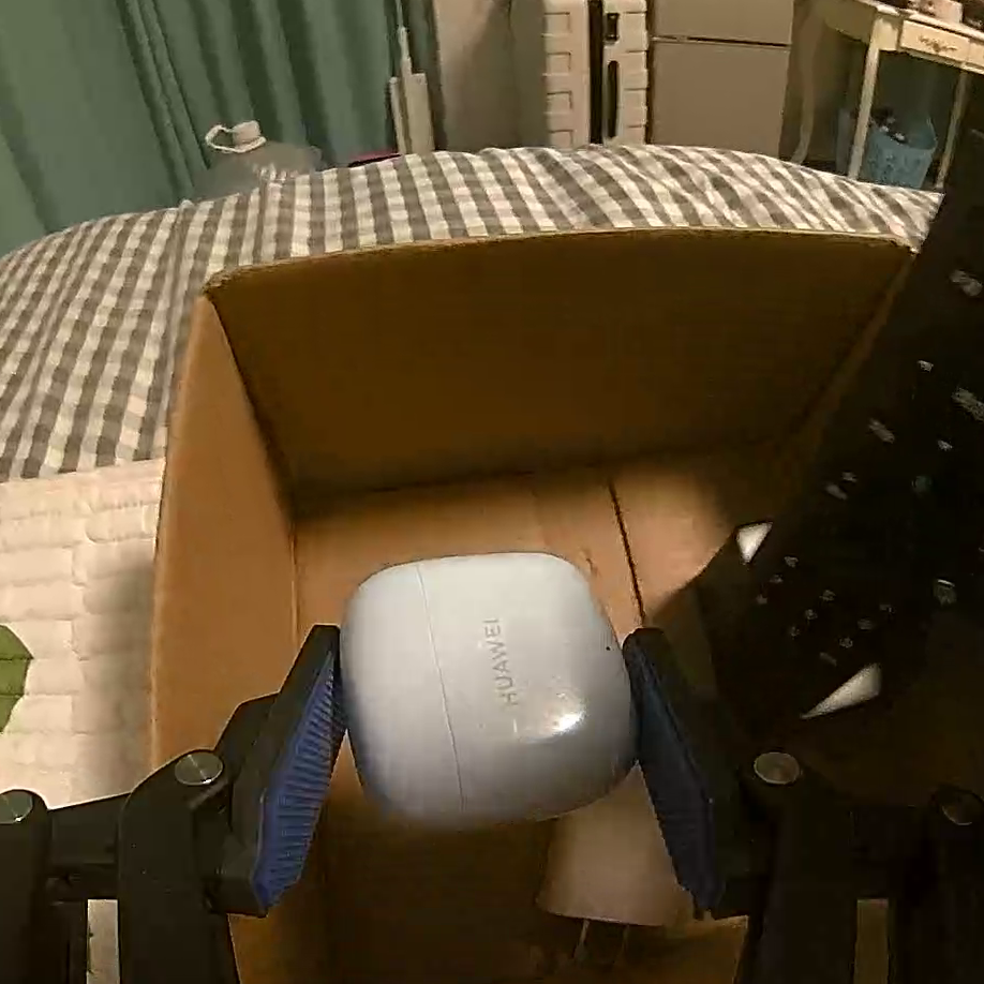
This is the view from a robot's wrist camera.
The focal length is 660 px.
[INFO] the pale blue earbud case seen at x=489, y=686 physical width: 2 in.
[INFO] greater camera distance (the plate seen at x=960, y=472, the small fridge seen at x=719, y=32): The small fridge.
